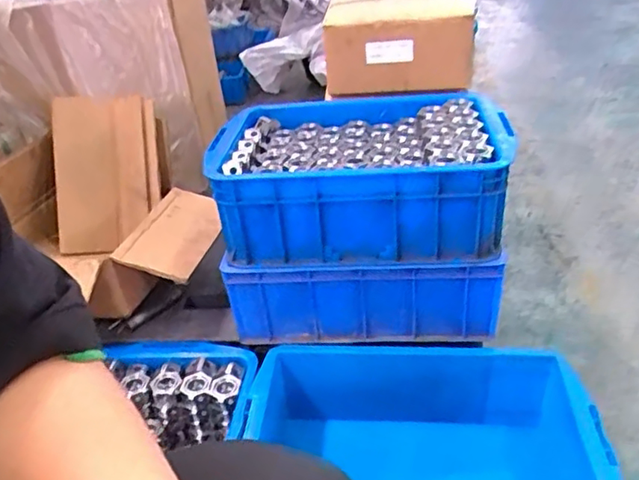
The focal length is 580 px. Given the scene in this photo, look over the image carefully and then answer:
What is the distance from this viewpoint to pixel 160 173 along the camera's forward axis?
1162 millimetres

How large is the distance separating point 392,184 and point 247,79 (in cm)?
217.9

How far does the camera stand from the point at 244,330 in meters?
0.914

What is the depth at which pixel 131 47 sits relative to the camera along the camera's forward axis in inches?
48.87

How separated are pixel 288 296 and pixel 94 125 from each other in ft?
1.901

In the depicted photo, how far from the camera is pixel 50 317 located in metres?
0.273

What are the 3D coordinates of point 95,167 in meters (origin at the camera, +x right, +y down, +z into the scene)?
(-0.442, -0.142, 1.152)

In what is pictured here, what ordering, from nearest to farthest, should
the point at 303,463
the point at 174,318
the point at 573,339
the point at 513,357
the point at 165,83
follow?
the point at 303,463, the point at 513,357, the point at 174,318, the point at 573,339, the point at 165,83

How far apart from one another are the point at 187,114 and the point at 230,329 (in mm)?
611

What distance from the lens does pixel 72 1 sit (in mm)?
1182

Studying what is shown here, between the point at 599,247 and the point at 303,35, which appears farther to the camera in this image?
the point at 303,35

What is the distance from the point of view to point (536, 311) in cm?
118.4

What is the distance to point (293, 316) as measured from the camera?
887 millimetres

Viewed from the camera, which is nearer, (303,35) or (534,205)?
(534,205)

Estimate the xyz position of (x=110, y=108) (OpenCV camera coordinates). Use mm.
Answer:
(-404, -254, 1134)

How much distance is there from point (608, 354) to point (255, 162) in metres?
0.723

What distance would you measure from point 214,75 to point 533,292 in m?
1.208

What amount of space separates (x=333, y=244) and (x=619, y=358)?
595 mm

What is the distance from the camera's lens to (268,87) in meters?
2.764

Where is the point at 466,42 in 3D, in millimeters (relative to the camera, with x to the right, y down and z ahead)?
(257, -344, 1020)

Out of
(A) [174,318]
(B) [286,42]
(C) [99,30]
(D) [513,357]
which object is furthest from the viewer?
(B) [286,42]

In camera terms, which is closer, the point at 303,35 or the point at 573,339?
the point at 573,339

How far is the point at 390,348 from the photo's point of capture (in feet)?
2.881
